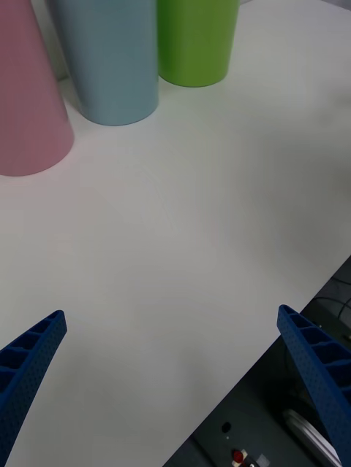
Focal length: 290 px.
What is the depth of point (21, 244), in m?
0.369
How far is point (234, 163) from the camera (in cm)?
44.6
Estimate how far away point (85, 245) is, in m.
0.367
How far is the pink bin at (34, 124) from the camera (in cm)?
36.8
